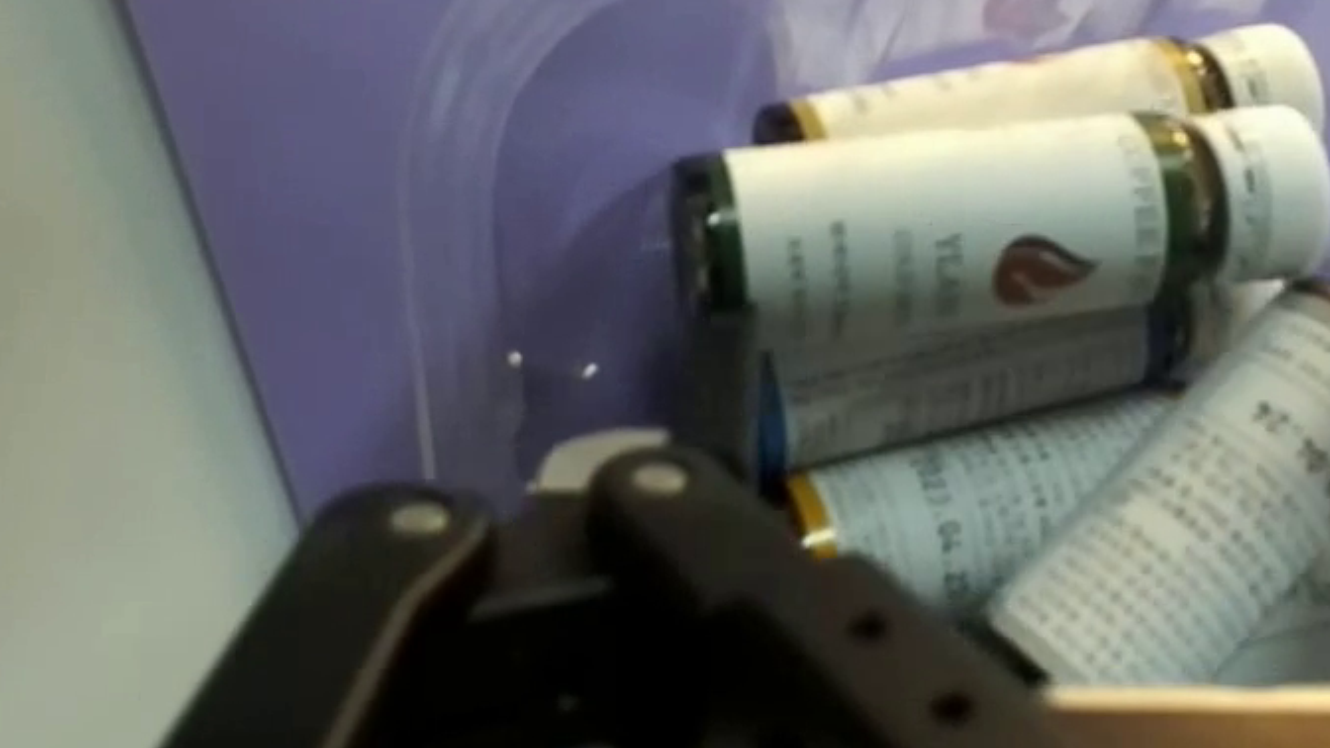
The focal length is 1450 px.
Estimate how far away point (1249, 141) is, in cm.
17.0
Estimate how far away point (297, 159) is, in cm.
19.3
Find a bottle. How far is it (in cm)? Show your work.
Location: (1232, 68)
Edge pixels: (844, 87), (1321, 77)
Size in the image = sqrt((1321 - 844)**2 + (87 - 77)**2) = 477 px
True size ~ 6.2 cm
Depth = focal length * true size / size in the image = 1450 * 6.2 / 477 = 18.8 cm
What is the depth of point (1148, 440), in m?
0.160
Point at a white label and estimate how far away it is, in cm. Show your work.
Location: (933, 232)
Edge pixels: (743, 250), (1166, 211)
Size in the image = sqrt((1166 - 743)**2 + (250 - 211)**2) = 425 px
True size ~ 4.9 cm
Depth = focal length * true size / size in the image = 1450 * 4.9 / 425 = 16.7 cm
